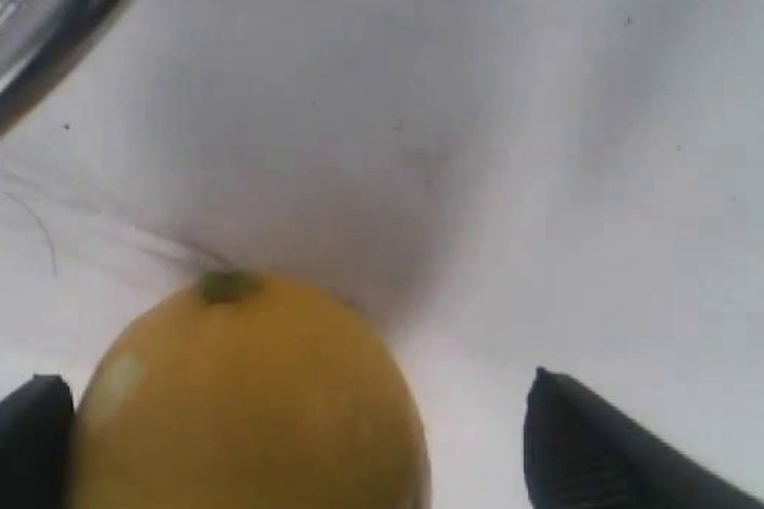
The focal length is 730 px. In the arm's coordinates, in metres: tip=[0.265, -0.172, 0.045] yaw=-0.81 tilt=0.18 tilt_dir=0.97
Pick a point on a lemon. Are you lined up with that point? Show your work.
Lemon: at (252, 459)
Going straight down, the gripper lands at: (303, 426)
Gap right in the picture ~ -0.006 m
Gap up in the picture ~ 0.007 m (measured parallel to the ground, though from here the point appears below the landing spot)
Picture right, in the arm's axes = (cos(yaw), sin(yaw)) = (cos(-0.81), sin(-0.81)) = (0.689, -0.724)
Picture up, in the arm's axes = (-sin(yaw), cos(yaw)) = (0.724, 0.689)
Move = gap right * picture right + gap up * picture up = -0.006 * (0.689, -0.724) + 0.007 * (0.724, 0.689) = (0.001, 0.009) m
Goal = tip + move = (0.265, -0.172) + (0.001, 0.009) = (0.266, -0.163) m
Distance to move = sqrt(0.001**2 + 0.009**2) = 0.009 m
Lined up (within 0.02 m)? 0.009 < 0.02, so yes
